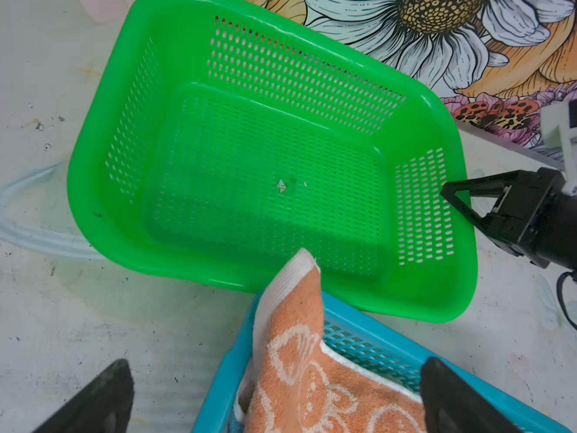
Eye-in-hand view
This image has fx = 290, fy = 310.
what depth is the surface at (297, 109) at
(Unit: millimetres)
roughly 387 mm

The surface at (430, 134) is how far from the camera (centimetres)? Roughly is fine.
roughly 37 cm

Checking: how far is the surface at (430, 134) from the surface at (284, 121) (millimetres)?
roughly 186 mm

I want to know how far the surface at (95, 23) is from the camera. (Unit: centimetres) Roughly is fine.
roughly 33 cm

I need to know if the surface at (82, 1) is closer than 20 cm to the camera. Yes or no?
no

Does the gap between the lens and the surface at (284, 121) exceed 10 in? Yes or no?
yes

